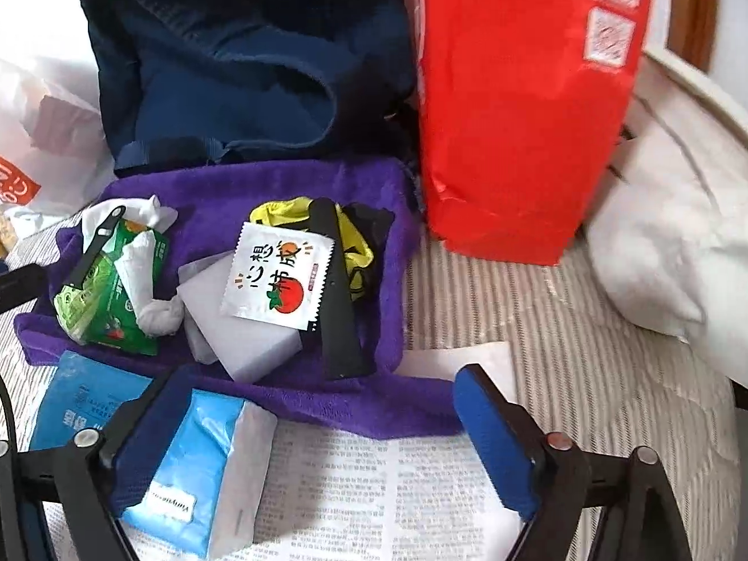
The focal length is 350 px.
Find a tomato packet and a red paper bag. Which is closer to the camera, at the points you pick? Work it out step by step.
Tomato packet: pixel (276, 281), depth ≈ 21.6 cm
Red paper bag: pixel (514, 75), depth ≈ 13.8 cm
Compare the depths: 13.8 < 21.6
Answer: red paper bag
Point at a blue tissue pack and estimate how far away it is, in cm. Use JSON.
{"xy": [200, 503], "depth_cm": 13.0}
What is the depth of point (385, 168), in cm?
28.2
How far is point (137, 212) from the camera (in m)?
0.300
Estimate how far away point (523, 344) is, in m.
0.208
